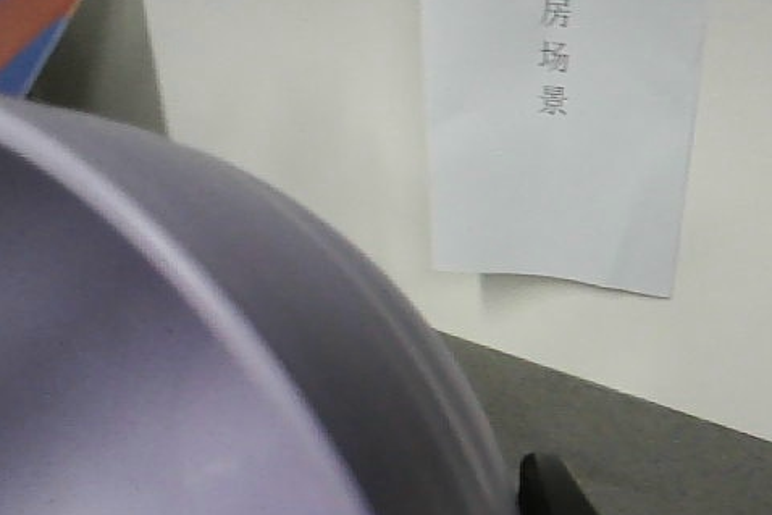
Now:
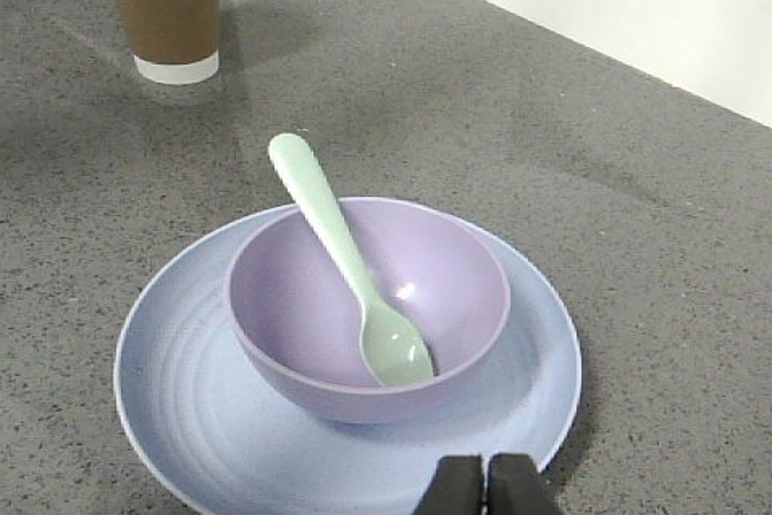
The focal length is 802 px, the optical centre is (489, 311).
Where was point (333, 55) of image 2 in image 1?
hidden
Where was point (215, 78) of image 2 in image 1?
hidden
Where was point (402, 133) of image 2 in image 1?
hidden
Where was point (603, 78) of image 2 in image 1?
[557, 398]
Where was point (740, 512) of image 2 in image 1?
out of view
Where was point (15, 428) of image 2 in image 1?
out of view
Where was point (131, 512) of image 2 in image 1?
out of view
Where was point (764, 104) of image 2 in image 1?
[706, 403]
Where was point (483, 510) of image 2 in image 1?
on the gripper
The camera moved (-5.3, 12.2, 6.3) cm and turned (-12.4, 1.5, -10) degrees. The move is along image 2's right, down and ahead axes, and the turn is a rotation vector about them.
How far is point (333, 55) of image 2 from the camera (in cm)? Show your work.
Match in image 1: hidden, so can't triangulate
Estimated depth ≈ 63.2 cm
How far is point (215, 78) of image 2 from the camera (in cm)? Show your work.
Match in image 1: hidden, so can't triangulate
Estimated depth ≈ 58.5 cm
